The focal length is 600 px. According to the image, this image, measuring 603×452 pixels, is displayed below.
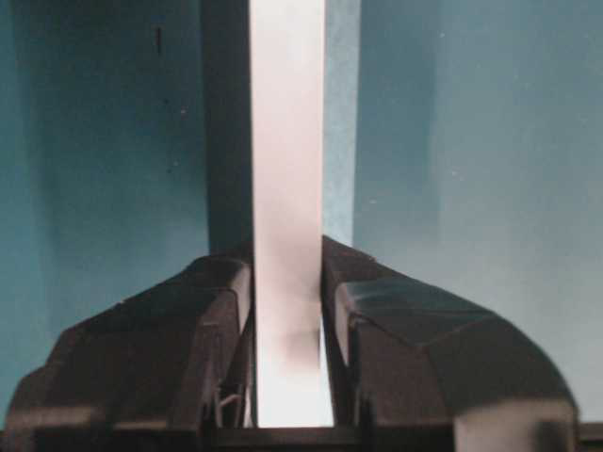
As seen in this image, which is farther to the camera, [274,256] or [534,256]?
[534,256]

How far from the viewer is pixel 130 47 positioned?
162 mm

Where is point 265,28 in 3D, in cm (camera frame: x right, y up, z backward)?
(-0.5, 3.9, -12.0)

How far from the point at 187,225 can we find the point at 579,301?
12.0cm

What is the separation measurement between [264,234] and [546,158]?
3.53 inches

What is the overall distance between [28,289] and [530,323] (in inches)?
5.98

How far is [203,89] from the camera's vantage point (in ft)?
0.541

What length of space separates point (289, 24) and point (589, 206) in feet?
0.353

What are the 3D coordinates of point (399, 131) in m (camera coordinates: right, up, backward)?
(0.031, 0.025, -0.168)

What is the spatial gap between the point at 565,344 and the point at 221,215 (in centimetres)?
11.2

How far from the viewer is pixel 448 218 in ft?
0.572

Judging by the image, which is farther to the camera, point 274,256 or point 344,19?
point 344,19

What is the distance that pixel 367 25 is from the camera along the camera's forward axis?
6.31 inches

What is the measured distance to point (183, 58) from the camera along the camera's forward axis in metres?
0.163

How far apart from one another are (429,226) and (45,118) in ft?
0.371

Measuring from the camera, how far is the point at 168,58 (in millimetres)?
163

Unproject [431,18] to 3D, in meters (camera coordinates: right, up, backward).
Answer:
(0.038, 0.055, -0.160)

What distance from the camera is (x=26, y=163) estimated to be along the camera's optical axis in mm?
170

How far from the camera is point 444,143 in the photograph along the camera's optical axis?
0.169 m

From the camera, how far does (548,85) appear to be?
165 millimetres
